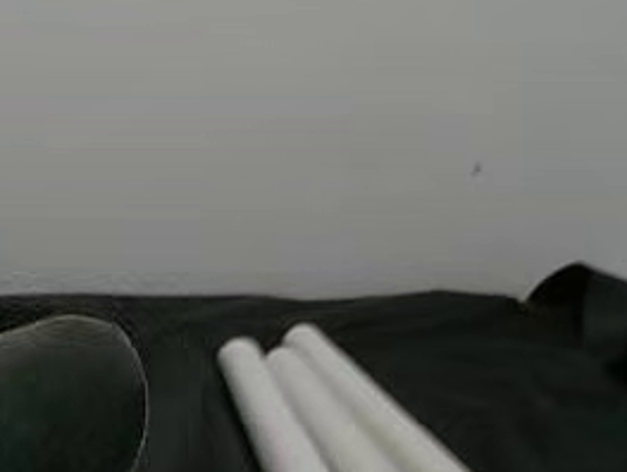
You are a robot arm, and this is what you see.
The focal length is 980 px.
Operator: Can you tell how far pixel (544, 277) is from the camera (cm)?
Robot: 78.8 cm, roughly.
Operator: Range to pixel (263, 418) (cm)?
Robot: Pixel (263, 418) sits about 52.9 cm away.
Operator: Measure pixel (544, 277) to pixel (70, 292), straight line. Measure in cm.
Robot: approx 37.9 cm
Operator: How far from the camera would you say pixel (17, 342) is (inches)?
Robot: Approximately 3.5 in.
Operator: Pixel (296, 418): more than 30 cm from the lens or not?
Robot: yep
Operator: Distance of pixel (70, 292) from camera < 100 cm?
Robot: yep
